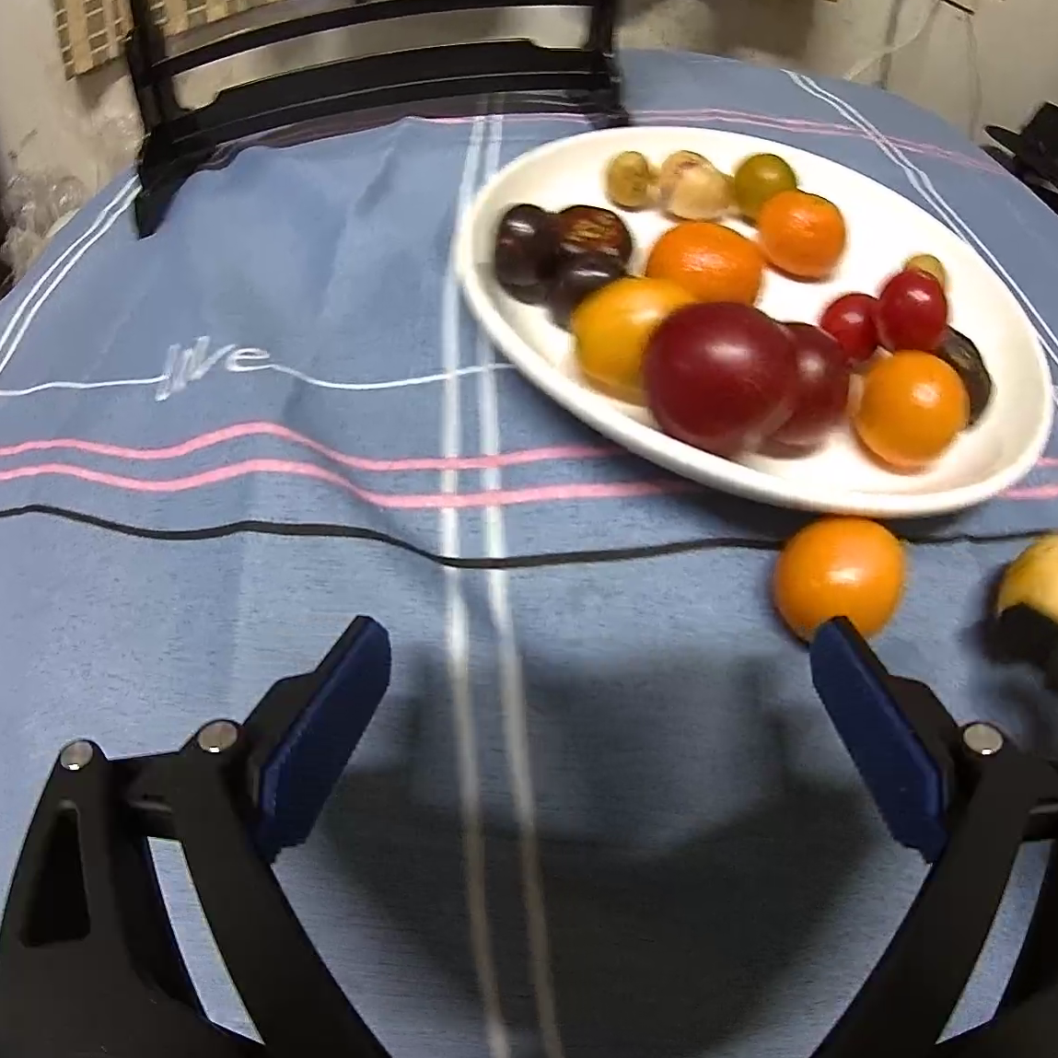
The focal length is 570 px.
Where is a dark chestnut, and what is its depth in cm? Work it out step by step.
Position in the image: (580, 276)
Edge pixels: (549, 307), (607, 254)
Apparent size = √((607 − 549)² + (307 − 254)²) = 79 px
Actual size ≈ 2.8 cm
Distance = focal length × actual size / apparent size = 570 × 2.8 / 79 = 20.2 cm
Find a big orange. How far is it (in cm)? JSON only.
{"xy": [718, 263], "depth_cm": 18.0}
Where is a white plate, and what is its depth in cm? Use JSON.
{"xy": [554, 176], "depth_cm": 24.5}
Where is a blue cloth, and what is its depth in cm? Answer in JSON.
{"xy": [600, 837], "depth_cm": 11.3}
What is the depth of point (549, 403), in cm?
18.5
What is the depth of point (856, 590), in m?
0.129
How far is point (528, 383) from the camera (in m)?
0.190
